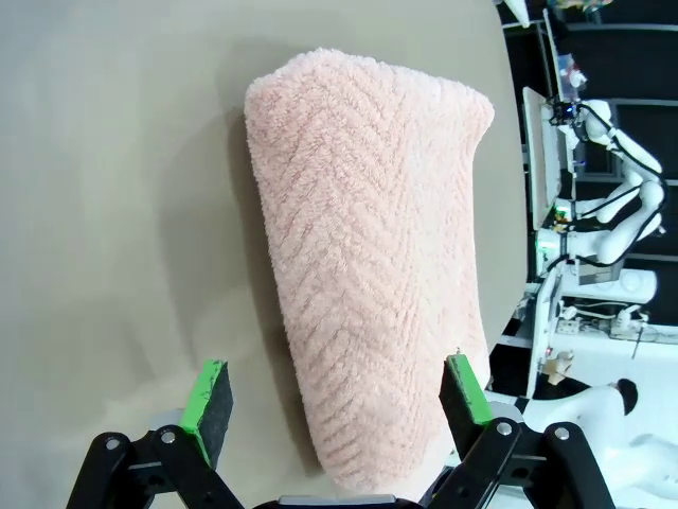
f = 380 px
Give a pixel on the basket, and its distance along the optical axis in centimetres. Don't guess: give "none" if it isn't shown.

none

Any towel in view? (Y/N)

Y

